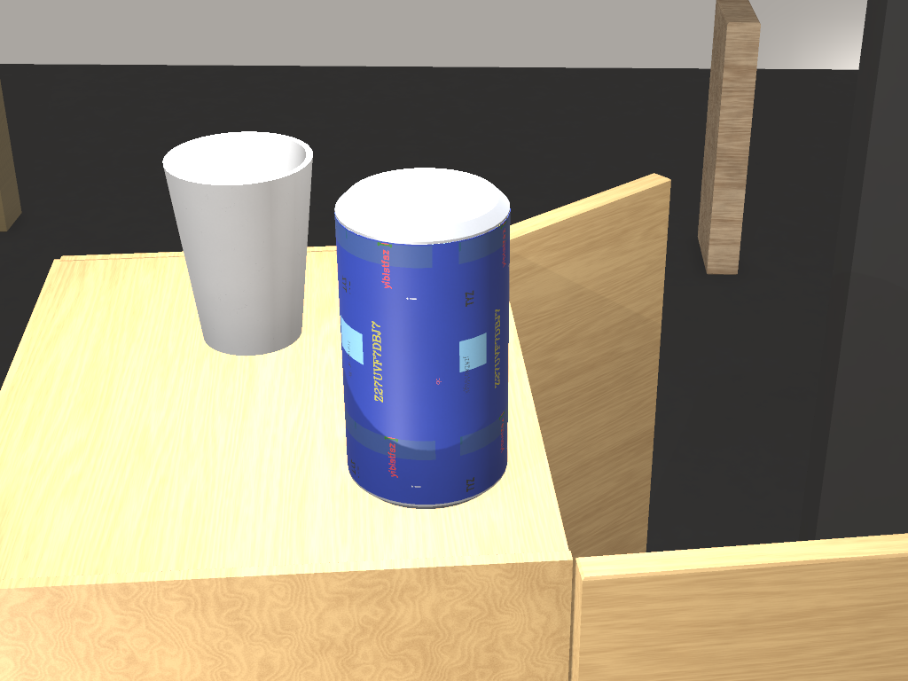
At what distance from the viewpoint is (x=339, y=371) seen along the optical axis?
2.206ft

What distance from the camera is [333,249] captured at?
2.597ft

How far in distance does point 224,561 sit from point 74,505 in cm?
7.5

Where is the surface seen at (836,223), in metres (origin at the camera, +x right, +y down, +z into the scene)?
(1.054, -0.321, 3.967)

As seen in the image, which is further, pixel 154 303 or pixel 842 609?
pixel 154 303

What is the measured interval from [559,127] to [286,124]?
0.889m

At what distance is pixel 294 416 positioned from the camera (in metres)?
0.637

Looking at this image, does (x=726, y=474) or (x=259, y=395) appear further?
(x=726, y=474)

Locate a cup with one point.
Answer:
(244,235)

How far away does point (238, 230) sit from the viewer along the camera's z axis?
0.647 m

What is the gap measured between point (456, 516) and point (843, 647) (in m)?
0.160

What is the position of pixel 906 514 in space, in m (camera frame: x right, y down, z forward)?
(0.707, 0.272, 2.251)

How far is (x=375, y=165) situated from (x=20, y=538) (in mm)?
3878

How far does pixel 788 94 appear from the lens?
16.226 feet

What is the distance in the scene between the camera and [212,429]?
24.69 inches

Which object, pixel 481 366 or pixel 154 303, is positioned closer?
pixel 481 366

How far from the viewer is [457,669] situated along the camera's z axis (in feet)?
1.847

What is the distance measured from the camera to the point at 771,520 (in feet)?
8.966
